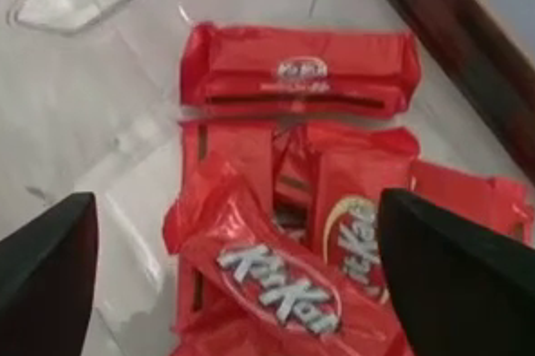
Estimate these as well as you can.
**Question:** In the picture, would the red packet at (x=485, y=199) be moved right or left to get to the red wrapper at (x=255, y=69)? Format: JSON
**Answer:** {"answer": "left"}

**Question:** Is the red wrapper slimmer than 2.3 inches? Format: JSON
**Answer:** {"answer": true}

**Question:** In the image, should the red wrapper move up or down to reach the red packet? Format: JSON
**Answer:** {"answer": "down"}

